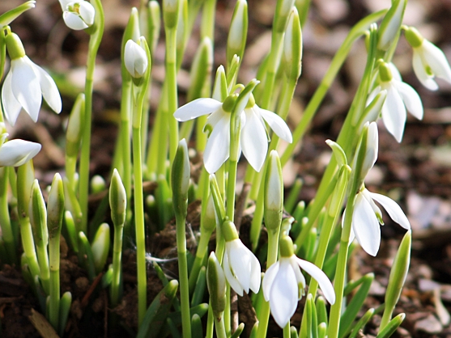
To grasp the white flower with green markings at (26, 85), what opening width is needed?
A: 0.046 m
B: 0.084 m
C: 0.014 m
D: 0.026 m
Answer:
C
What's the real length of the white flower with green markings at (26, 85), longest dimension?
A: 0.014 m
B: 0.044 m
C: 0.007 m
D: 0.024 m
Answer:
D
